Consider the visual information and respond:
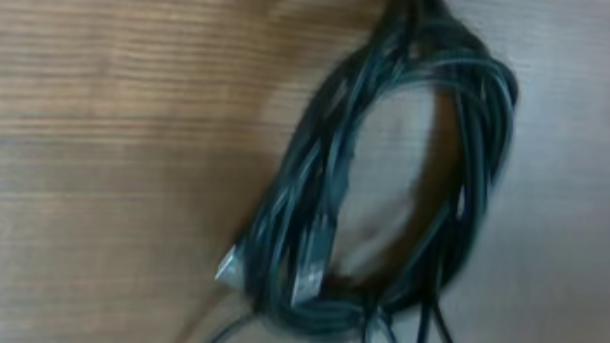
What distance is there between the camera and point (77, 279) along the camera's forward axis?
0.177m

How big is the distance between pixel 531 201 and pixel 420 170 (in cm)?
5.8

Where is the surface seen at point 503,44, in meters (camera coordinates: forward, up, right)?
(0.212, 0.045, 0.070)

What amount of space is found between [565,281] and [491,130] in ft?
0.344

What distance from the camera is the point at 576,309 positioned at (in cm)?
27.5

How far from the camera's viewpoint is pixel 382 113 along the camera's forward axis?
0.662 ft

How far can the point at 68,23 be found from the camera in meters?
0.154

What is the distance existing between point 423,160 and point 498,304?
0.084 metres

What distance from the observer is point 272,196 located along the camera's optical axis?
169 mm

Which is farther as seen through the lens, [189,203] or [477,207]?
[477,207]

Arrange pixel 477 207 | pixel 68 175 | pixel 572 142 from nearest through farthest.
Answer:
pixel 68 175, pixel 477 207, pixel 572 142

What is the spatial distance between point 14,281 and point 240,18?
109 millimetres

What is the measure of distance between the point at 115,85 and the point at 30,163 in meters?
0.035

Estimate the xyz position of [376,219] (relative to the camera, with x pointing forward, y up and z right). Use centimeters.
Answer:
(21.5, -1.8, 2.6)

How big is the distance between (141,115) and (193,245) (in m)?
0.049

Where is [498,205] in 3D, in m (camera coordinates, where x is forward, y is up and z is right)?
(0.236, -0.014, 0.077)

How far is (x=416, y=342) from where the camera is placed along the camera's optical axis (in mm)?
243

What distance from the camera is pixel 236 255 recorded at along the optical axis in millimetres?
194

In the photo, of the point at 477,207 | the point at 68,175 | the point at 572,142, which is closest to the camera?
the point at 68,175

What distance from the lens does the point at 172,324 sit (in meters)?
0.196

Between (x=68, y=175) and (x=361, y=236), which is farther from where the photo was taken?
(x=361, y=236)

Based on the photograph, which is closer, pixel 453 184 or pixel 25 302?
pixel 25 302

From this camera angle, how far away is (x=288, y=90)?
0.186 meters
